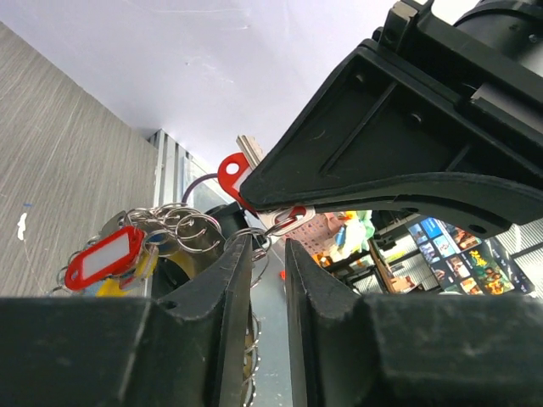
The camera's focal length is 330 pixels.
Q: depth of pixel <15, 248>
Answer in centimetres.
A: I'd say 30.6 cm.
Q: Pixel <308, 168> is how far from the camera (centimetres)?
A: Depth: 14.4 cm.
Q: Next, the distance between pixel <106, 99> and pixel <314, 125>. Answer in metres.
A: It's about 0.565 m.
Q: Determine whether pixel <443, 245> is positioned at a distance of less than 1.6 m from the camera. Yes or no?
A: no
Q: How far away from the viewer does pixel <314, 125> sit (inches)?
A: The camera is 5.8 in from pixel <314, 125>.
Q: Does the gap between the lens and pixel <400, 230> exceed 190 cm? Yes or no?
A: yes
